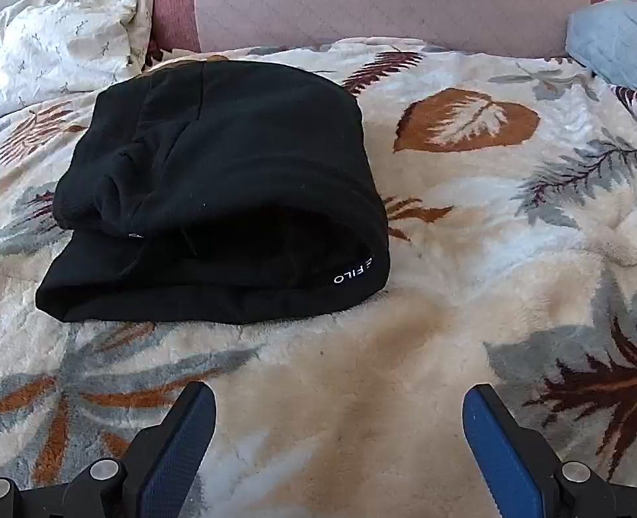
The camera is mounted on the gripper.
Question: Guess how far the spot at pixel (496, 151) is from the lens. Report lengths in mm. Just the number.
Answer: 283

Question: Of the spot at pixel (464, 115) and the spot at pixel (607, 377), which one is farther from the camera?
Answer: spot at pixel (464, 115)

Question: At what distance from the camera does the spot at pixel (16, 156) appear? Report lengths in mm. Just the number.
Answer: 353

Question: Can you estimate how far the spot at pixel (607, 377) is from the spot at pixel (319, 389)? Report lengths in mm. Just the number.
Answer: 124

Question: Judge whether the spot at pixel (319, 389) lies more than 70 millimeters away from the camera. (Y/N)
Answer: Y

